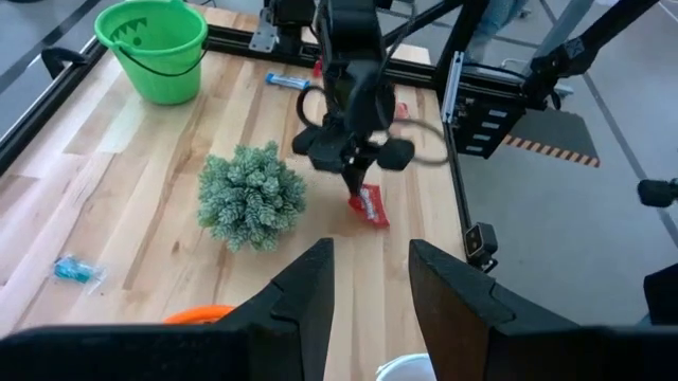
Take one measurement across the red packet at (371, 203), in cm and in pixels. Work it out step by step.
Physical size ≈ 6.6 cm
Edges: (360, 192), (388, 220)
Apparent size = √((388 − 360)² + (220 − 192)²) = 40 px
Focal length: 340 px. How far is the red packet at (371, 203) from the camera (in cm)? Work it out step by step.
Depth = focal length × physical size / apparent size = 340 × 6.6 / 40 = 56.1 cm
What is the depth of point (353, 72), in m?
0.395
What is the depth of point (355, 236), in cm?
54.8
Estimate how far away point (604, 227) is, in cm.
182.4
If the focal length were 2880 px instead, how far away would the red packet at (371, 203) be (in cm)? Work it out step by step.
Depth = focal length × physical size / apparent size = 2880 × 6.6 / 40 = 475.2 cm
